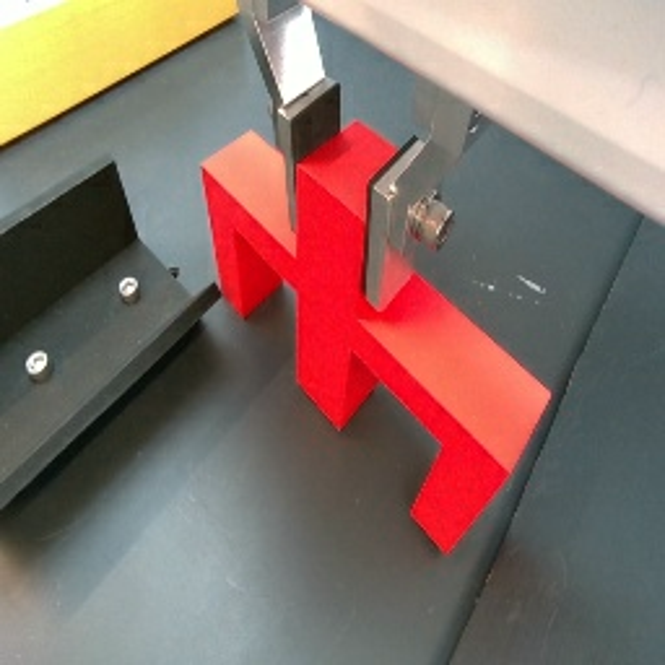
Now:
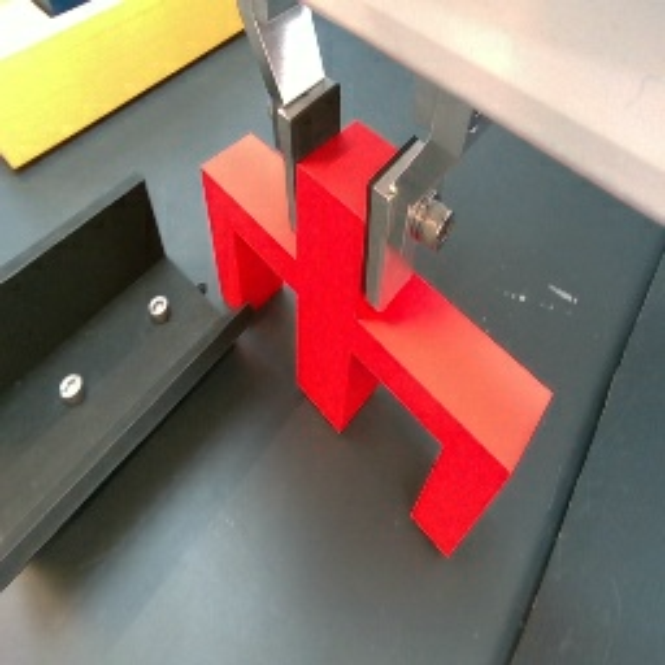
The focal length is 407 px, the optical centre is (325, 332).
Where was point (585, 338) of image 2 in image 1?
[551, 327]
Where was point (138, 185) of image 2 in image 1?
[107, 167]
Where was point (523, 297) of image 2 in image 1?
[492, 286]
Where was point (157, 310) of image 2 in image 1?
[126, 291]
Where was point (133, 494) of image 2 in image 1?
[97, 470]
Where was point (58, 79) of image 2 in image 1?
[33, 61]
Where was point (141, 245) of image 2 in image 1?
[112, 227]
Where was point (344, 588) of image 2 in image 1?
[302, 563]
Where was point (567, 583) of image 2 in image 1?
[519, 559]
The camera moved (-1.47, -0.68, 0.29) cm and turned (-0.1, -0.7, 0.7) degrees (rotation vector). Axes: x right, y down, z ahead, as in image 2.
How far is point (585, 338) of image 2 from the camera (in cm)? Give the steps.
In image 1: (551, 327)
Lens distortion: small
Corrected for the turn = (551, 327) rotated by (0.1, 0.7, -0.7) degrees = (557, 323)
Disparity in x = 557 - 585 = -28 px
Pixels from centre = 557 - 325 = 232 px
Depth = (focal length · move right - pixels from centre · move ahead) / disparity = (407 · (-1.47) - 232 · 0.29) / (-28) = (-598.29 - 67.28) / (-28) = -665.57 / (-28) = 23.8 cm
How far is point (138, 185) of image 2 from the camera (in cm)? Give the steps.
In image 1: (107, 167)
Lens distortion: small, but non-square pixels can throw off triangulation
Depth by eye ≈ 20.4 cm
